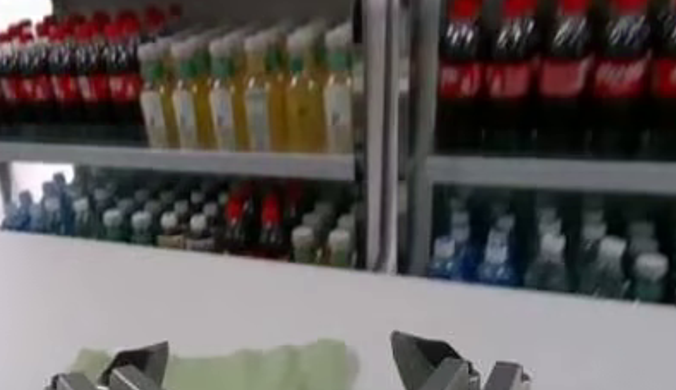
[request] I need to know which of the spot at (254, 6) and the spot at (326, 138) is farther from the camera.
[reply] The spot at (254, 6), it's more distant.
[request] I need to know which of the spot at (78, 234) and the spot at (611, 304) is farther from the camera.
[reply] The spot at (78, 234), it's more distant.
[request] I need to know which of the spot at (392, 287) and the spot at (347, 12) is farther from the camera.
[reply] The spot at (347, 12), it's more distant.
[request] please estimate depth for the spot at (392, 162)
[centimetres]
[reply] Around 83.7 cm.
[request] Checking: how far is the spot at (78, 234) from the spot at (326, 138)? [centimetres]
[reply] They're about 61.5 cm apart.
